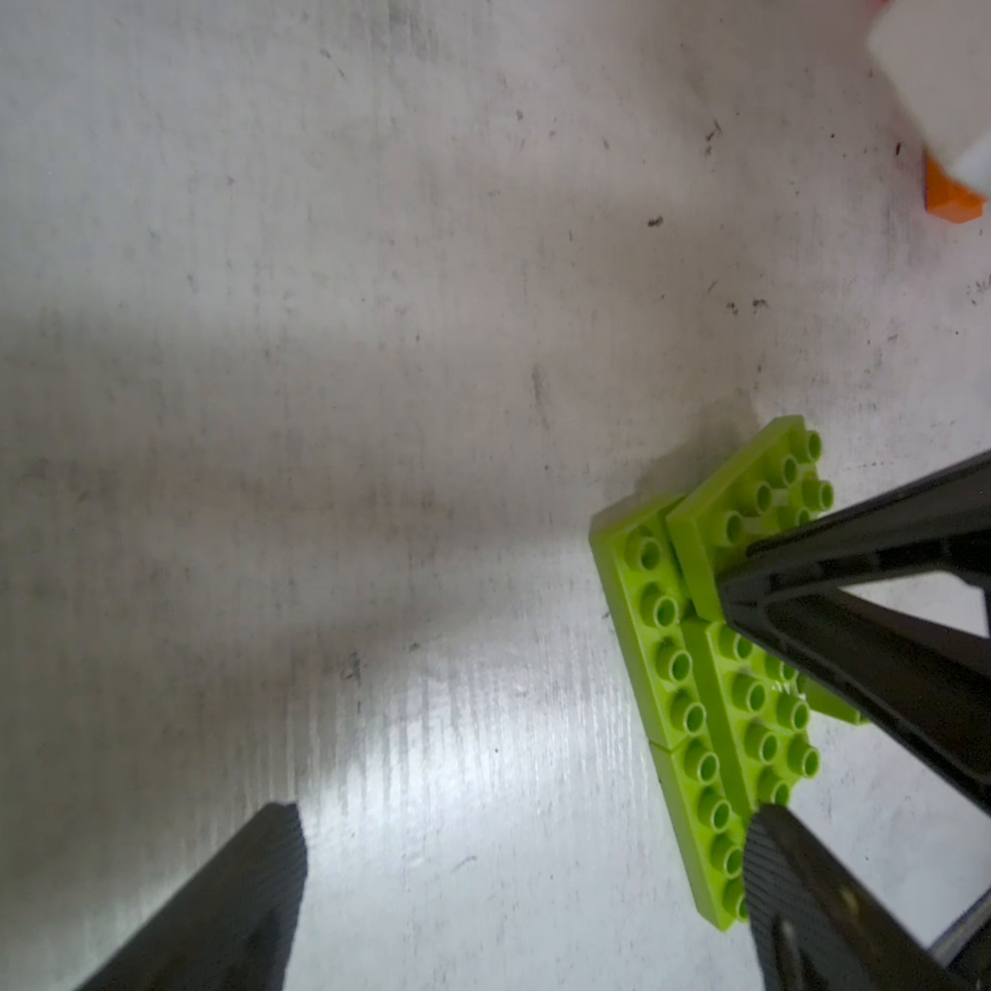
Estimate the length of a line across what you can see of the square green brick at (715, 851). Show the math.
Real size ≈ 5.8 cm
Opposite edges: (684, 743), (736, 921)
Size in the image = sqrt((736 - 684)^2 + (921 - 743)^2) = 185 px
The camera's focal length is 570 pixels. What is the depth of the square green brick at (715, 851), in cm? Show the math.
Distance from the camera = focal length * real size / size in the image = 570 * 5.8 / 185 = 17.9 cm
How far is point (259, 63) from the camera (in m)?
0.11
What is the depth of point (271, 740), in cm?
11.7
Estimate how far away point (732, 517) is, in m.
0.16
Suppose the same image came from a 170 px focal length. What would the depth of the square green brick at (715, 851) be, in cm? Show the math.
Distance from the camera = focal length * real size / size in the image = 170 * 5.8 / 185 = 5.3 cm
